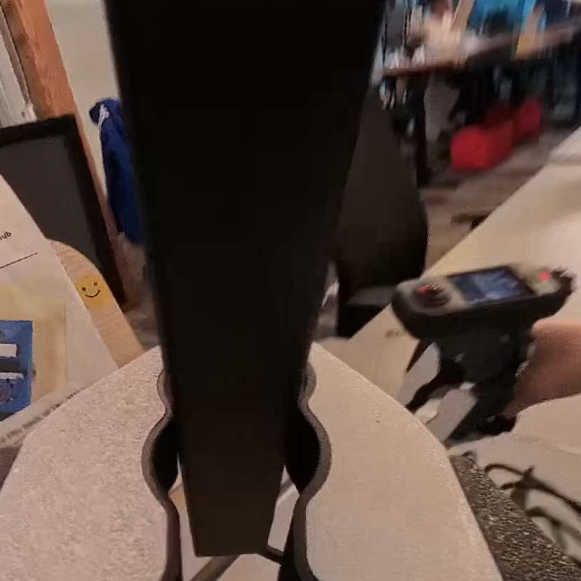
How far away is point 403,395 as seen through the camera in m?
0.509

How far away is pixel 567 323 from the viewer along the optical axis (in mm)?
452

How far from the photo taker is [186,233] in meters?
0.072

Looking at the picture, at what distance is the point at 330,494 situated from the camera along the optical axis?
82 millimetres

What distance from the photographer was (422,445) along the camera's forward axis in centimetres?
9.5

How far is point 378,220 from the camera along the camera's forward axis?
158.0 centimetres

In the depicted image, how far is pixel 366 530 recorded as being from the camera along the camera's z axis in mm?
76
